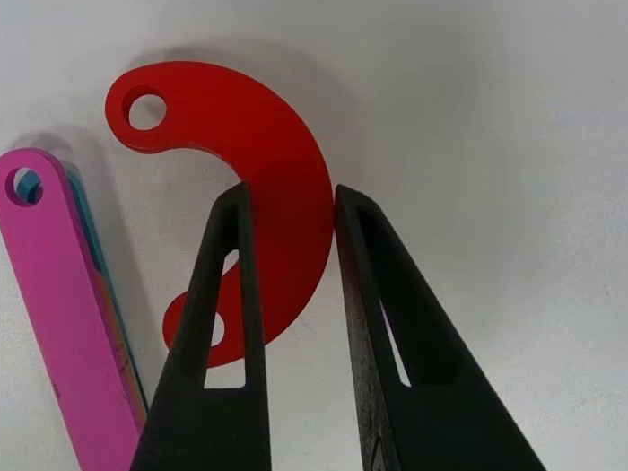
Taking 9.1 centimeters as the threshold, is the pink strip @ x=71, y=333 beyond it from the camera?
Yes.
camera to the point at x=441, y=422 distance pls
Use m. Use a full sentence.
Looking through the camera, the point at x=441, y=422 is about 0.077 meters away.
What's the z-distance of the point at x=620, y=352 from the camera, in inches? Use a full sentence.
In camera coordinates, the point at x=620, y=352 has a depth of 5.9 inches.
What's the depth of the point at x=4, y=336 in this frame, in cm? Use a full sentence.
In camera coordinates, the point at x=4, y=336 has a depth of 15.4 centimeters.
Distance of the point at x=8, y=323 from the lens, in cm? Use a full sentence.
From the lens, the point at x=8, y=323 is about 15.3 centimeters away.
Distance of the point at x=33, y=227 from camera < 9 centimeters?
No.
